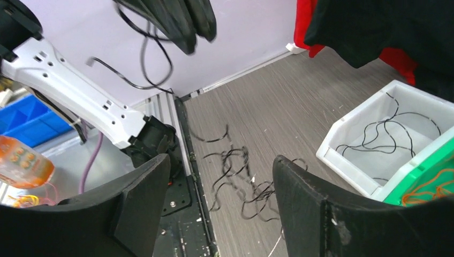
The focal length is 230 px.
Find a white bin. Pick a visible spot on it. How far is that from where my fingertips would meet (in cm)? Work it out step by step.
Where the fingertips would meet: at (219, 159), depth ~ 14.9 cm
White bin: at (363, 176), depth ~ 34.4 cm
Ahead = object depth - fingertip depth = 34.4 - 14.9 = 19.5 cm
Right of the fingertips ~ 21.1 cm
Down from the fingertips ~ 5.0 cm
Straight-line distance = sqrt(ahead**2 + right**2 + down**2) = sqrt(19.5**2 + 21.1**2 + 5.0**2) = 29.2 cm
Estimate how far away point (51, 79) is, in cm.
32.5
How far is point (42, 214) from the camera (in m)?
0.046
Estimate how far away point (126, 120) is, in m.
0.388
